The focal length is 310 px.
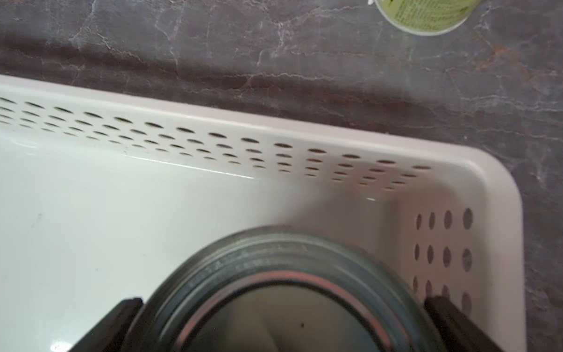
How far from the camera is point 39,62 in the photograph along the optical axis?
0.734 ft

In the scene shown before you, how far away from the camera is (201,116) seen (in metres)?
0.125

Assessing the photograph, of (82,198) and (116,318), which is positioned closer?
(116,318)

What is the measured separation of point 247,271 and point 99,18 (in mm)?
233

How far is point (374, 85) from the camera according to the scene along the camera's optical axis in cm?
21.1

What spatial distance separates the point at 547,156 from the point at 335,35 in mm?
154

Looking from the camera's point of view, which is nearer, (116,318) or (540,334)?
(116,318)

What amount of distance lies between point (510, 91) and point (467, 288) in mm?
146

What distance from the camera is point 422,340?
0.084m

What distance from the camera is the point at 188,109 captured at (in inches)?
4.94

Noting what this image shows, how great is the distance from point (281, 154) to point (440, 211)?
0.077m

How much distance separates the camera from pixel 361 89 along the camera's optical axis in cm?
21.1

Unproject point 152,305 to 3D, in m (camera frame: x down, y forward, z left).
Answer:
(0.031, 0.087, 0.034)

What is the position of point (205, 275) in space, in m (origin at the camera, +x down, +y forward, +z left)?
(0.024, 0.088, 0.021)

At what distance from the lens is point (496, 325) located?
4.33 inches

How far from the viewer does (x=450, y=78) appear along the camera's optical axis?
0.210 meters

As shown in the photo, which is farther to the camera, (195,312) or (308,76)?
(308,76)
